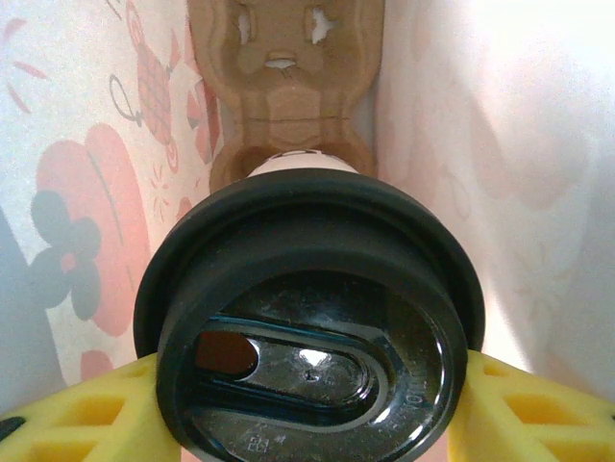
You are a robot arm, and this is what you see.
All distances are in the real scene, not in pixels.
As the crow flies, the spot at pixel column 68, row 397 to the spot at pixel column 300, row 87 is 19.2 cm.
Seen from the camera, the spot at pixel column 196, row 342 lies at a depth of 7.4 cm.
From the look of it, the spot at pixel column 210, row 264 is 7.4 cm from the camera.
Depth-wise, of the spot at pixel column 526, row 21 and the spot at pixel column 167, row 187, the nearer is the spot at pixel column 526, row 21.
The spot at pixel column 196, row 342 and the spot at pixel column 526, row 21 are 10.5 cm apart.
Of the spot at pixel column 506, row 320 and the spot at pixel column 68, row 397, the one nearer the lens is the spot at pixel column 68, row 397.
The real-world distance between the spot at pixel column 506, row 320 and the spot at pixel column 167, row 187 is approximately 13.0 cm.
